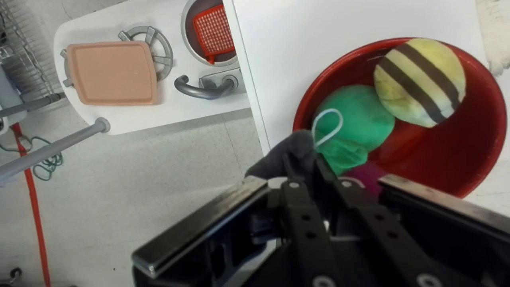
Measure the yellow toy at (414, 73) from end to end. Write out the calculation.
Physical size ≈ 5.9 cm
Edges: (397, 46), (445, 119)
Apparent size = √((445 - 397)² + (119 - 46)²) = 87 px
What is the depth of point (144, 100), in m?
0.705
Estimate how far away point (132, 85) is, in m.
0.698
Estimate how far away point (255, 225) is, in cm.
12.1
